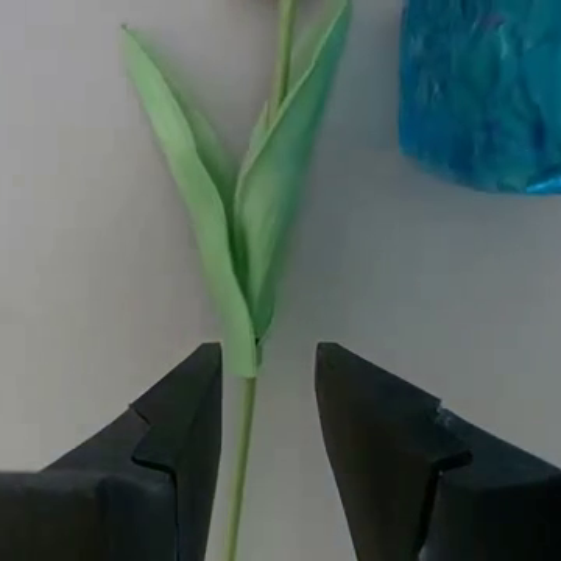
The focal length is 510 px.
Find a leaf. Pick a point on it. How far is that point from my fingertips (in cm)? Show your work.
Where the fingertips would meet: pixel (275, 373), depth ≈ 11.0 cm
Leaf: pixel (167, 116), depth ≈ 13.2 cm
Ahead = object depth - fingertip depth = 13.2 - 11.0 = 2.2 cm
Right of the fingertips ≈ -2.6 cm
Down from the fingertips ≈ -6.3 cm
Distance = √(ahead² + right² + down²) = √(2.2² + (-2.6)² + (-6.3)²) = 7.2 cm
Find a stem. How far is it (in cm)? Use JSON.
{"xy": [246, 381], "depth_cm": 15.0}
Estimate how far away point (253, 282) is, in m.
0.13
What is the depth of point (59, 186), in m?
0.14
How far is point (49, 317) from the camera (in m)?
0.15
